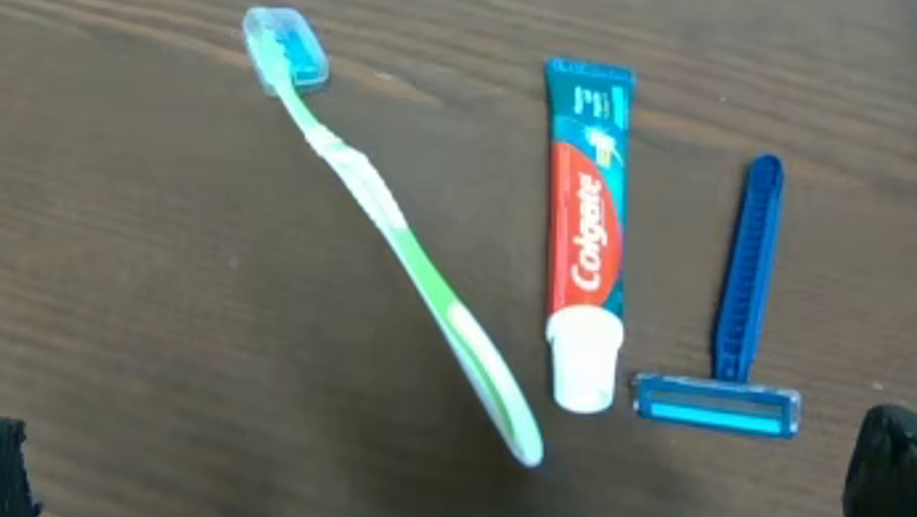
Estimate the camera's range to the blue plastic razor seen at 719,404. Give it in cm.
Approximately 24.2 centimeters.
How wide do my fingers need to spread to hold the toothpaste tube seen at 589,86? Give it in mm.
Approximately 21 millimeters.
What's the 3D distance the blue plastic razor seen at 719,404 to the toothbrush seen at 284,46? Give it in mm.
Approximately 189 millimeters.
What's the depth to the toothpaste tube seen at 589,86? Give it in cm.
Approximately 32.4 centimeters.
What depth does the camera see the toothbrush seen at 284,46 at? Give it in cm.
Approximately 31.7 centimeters.
